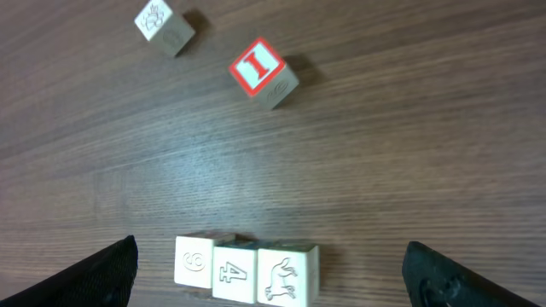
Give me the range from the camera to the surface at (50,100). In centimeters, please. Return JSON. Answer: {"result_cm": 31.2}
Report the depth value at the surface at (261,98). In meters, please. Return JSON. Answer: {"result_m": 0.184}
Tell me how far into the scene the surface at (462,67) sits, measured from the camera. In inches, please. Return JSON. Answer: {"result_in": 6.3}
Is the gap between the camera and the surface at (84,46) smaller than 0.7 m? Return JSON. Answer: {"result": true}
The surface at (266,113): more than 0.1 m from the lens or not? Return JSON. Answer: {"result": true}
